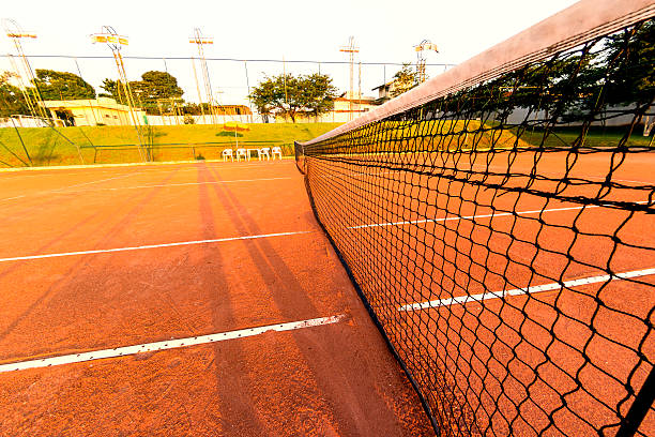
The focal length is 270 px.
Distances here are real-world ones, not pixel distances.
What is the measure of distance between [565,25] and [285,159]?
23953 mm

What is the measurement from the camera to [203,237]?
17.5 feet

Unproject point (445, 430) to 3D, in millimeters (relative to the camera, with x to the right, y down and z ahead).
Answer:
(791, 1413, 1809)

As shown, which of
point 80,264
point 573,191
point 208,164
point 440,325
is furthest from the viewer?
point 208,164

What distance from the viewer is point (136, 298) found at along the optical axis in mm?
3383

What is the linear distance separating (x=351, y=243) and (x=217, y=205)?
16.0ft

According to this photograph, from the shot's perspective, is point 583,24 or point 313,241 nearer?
point 583,24

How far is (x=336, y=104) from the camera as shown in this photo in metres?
54.8

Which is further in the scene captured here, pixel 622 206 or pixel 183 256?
pixel 183 256

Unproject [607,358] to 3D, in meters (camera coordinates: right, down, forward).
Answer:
(2.31, 1.15, 2.23)

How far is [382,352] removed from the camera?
2441mm

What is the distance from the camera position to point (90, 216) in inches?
276

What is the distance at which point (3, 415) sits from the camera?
6.68ft

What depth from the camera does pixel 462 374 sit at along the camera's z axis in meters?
2.16

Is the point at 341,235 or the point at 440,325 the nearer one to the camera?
the point at 440,325

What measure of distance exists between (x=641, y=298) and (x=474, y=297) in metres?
1.71

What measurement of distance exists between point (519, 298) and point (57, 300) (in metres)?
5.55

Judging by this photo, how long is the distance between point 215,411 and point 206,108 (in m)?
61.3

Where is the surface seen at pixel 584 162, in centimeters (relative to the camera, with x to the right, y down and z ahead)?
(1476, -322, 1552)

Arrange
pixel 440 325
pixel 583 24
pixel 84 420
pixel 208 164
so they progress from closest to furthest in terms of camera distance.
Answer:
pixel 583 24
pixel 84 420
pixel 440 325
pixel 208 164

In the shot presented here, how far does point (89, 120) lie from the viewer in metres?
40.2

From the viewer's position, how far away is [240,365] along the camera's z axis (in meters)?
2.38

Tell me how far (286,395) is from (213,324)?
3.97ft
